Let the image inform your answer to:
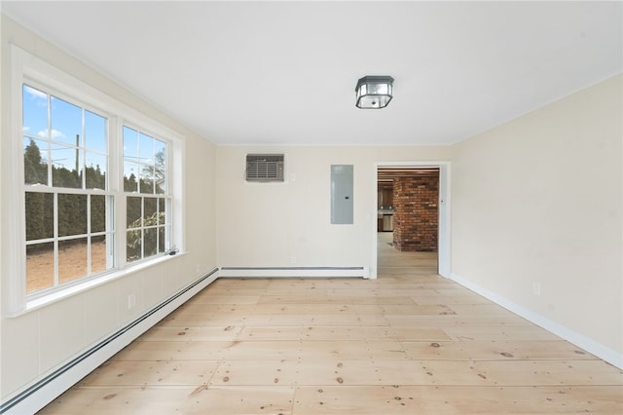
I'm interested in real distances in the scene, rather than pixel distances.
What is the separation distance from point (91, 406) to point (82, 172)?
164 centimetres

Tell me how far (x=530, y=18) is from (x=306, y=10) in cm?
126

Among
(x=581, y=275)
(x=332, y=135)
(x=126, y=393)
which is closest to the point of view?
(x=126, y=393)

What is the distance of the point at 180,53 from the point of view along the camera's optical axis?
169 cm

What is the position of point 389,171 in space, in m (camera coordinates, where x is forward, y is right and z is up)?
(6.25, 2.01, 0.91)

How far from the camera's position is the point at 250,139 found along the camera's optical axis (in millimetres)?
3990

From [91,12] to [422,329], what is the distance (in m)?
3.56

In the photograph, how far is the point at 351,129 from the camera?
11.1ft

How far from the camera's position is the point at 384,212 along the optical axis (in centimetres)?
1188

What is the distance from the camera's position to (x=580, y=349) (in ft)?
7.17

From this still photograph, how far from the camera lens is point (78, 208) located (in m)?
1.88

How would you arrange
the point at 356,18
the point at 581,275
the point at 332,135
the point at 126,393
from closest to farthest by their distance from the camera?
1. the point at 356,18
2. the point at 126,393
3. the point at 581,275
4. the point at 332,135

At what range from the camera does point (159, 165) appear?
2.95 m

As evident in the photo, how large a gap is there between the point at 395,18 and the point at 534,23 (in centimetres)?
82

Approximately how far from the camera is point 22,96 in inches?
58.4

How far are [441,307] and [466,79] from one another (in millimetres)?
2601

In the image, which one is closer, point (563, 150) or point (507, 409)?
point (507, 409)

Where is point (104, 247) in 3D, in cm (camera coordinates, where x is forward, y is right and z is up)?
(215, -183, -36)

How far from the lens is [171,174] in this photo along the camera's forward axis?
10.4ft

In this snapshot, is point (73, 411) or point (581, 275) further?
point (581, 275)

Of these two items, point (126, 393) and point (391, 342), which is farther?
point (391, 342)

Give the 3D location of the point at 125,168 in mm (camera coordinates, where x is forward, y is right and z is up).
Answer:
(2361, -1809, 383)

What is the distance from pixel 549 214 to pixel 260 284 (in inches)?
149
